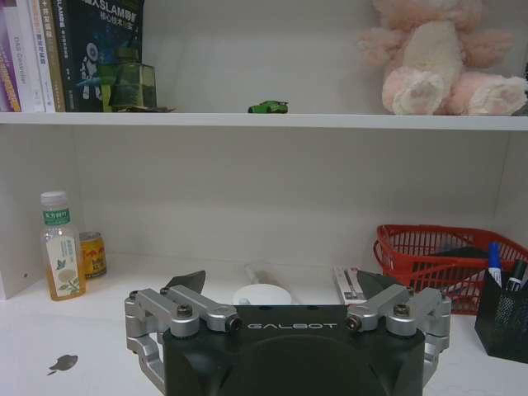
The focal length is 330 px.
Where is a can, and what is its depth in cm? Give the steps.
Location: (94, 257)
Edge pixels: (90, 232), (96, 276)
Apparent size = sqrt((96 - 90)**2 + (276 - 232)**2) = 44 px
Actual size ~ 9.6 cm
Distance from the camera = focal length * actual size / apparent size = 330 * 9.6 / 44 = 72.0 cm
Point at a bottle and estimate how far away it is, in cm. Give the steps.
Location: (59, 235)
Edge pixels: (52, 191), (68, 299)
Apparent size = sqrt((68 - 52)**2 + (299 - 191)**2) = 109 px
Actual size ~ 20.7 cm
Distance from the camera = focal length * actual size / apparent size = 330 * 20.7 / 109 = 62.7 cm
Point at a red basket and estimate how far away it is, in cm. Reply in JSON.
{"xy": [451, 275], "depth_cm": 55.4}
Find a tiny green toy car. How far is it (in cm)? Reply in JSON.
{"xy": [270, 106], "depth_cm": 56.3}
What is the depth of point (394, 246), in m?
0.716
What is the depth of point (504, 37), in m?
0.516
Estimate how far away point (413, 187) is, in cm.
69.3
